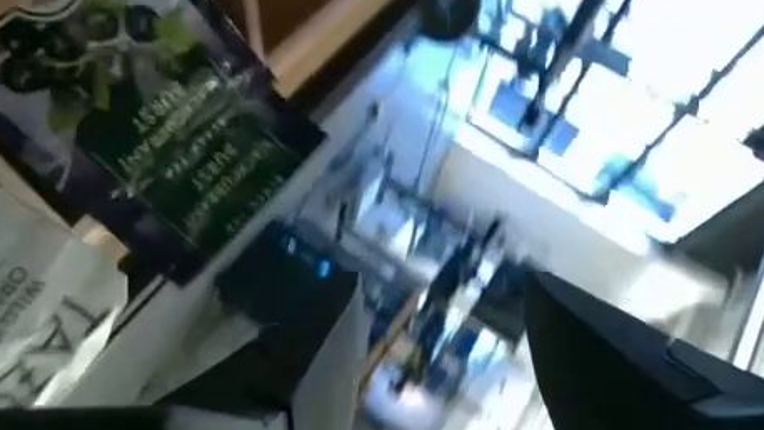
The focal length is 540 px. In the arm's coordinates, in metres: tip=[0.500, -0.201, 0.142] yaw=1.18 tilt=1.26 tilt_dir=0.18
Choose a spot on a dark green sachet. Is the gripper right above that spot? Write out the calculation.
Dark green sachet: at (144, 115)
Spot straight below the gripper: (81, 72)
Offset right in the picture ≈ 0.001 m
Offset up in the picture ≈ -0.015 m
Picture right, in the arm's axes = (cos(yaw), sin(yaw)) = (cos(1.18), sin(1.18)) = (0.381, 0.925)
Picture up, in the arm's axes = (-sin(yaw), cos(yaw)) = (-0.925, 0.381)
Move = offset right · picture right + offset up · picture up = 0.001 · (0.381, 0.925) + (-0.015) · (-0.925, 0.381) = (0.014, -0.005) m
Target = tip + move = (0.500, -0.201) + (0.014, -0.005) = (0.514, -0.206) m
Distance to move = √(0.014² + (-0.005)²) = 0.015 m
Lined up (within 0.02 m)? 0.015 < 0.02, so yes
